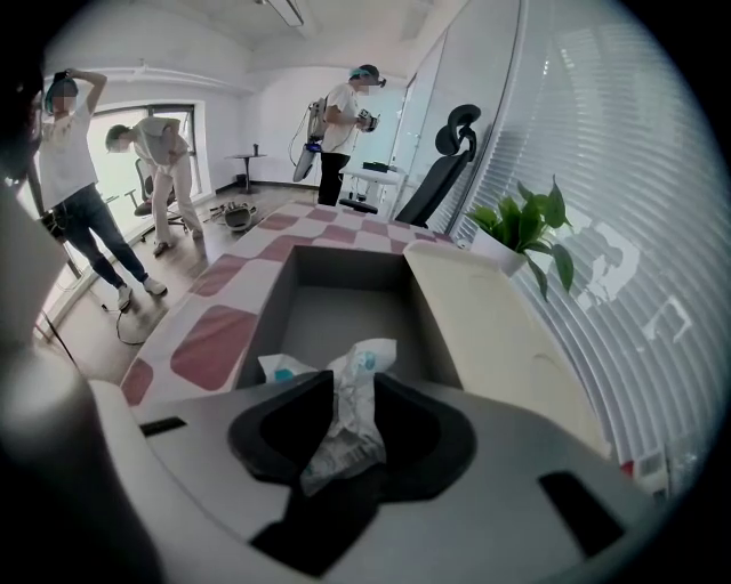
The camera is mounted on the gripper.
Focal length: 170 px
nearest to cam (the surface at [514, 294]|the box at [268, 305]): The box at [268, 305]
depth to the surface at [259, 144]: 261.9 centimeters
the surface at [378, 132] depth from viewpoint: 255.0 centimeters
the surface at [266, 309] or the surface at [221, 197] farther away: The surface at [221, 197]
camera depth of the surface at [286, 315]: 15.3 centimeters
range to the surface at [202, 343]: 12.4 centimeters
